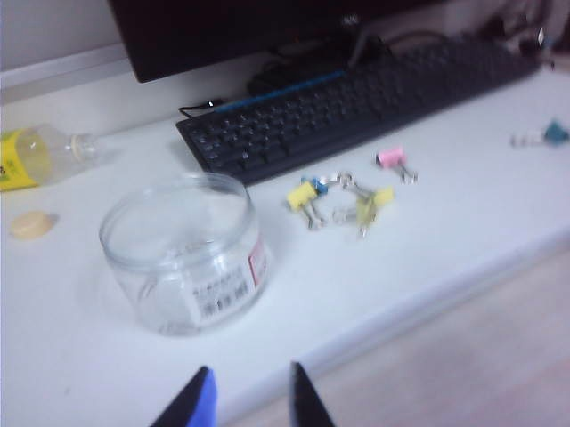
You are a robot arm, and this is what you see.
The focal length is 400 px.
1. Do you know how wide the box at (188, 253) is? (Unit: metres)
0.096
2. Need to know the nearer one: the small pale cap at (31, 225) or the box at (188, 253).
box
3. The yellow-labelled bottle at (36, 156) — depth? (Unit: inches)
17.3
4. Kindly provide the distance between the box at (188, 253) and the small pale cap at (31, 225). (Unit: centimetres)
23.2
